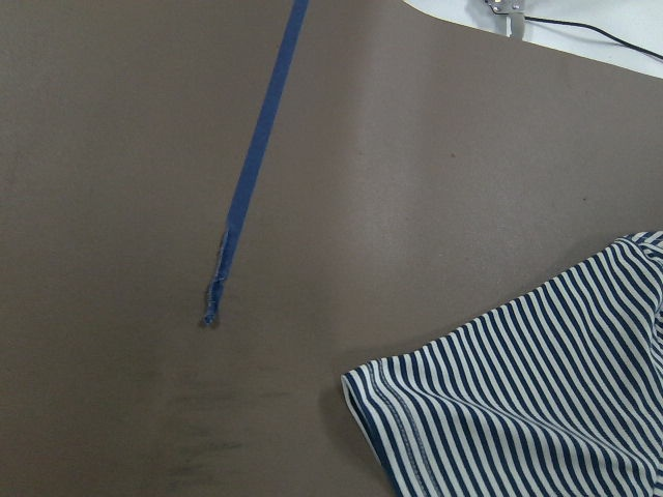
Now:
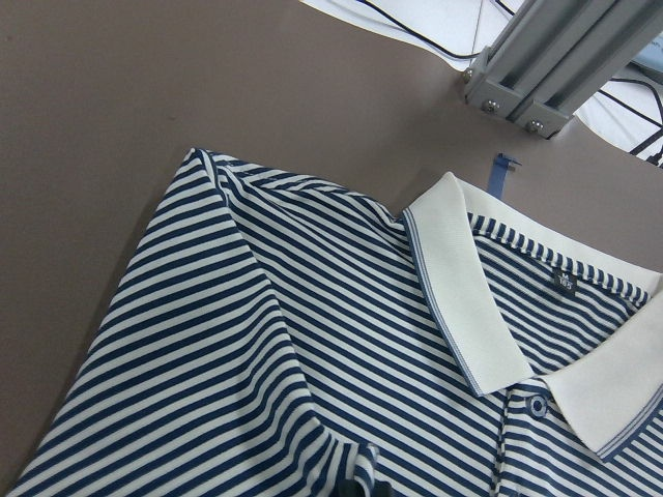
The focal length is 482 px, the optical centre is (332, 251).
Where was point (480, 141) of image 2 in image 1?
out of view
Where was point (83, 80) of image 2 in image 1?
[513, 178]
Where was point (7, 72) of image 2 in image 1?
[464, 184]
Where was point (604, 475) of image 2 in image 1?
out of view
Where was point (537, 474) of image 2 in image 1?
out of view
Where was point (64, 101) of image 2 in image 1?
[510, 200]
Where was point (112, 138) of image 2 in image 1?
[554, 224]
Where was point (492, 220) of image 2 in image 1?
out of view
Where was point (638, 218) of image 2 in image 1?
out of view
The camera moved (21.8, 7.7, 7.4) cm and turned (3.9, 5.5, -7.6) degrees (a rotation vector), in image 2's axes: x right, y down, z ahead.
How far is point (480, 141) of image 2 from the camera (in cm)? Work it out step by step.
Match in image 1: out of view, so can't triangulate
Depth by eye ≈ 30.8 cm
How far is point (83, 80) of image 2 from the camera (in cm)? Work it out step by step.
Match in image 1: (513, 178)
Lens distortion: small
Without the rotation = (513, 178) rotated by (-3.9, -5.5, 7.6) degrees = (467, 234)
Disparity in x = 467 - 83 = 384 px
Pixels from centre = 467 - 332 = 135 px
Depth = (focal length * move right - pixels from centre * move ahead) / disparity = (482 * 21.8 - 135 * 7.4) / 384 = (10507.6 - 999) / 384 = 9508.6 / 384 = 24.8 cm
